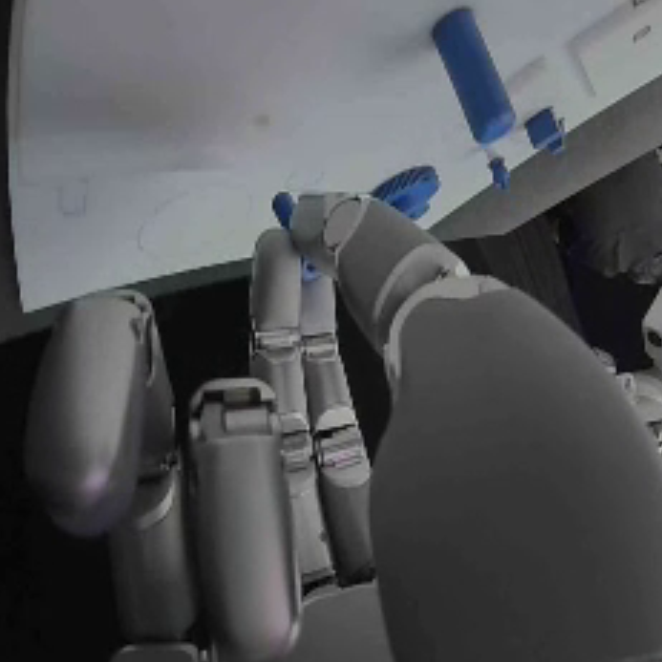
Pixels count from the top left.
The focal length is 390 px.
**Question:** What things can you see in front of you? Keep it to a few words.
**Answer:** Robotic fingers, blue parts, a pale board

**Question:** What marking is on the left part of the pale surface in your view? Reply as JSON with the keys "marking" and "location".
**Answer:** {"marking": "faint drawn outlines, including a rounded one", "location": "left part of the pale surface, near its lower edge"}

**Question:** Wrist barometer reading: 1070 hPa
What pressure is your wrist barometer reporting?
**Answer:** My wrist barometer is reporting 1070 hPa.

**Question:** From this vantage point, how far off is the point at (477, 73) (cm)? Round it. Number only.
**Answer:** 11

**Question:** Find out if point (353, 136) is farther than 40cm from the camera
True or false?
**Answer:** False.

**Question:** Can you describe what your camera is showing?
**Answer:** A grey robotic hand pinches a small blue item beside a pale surface that has several other blue parts on it.

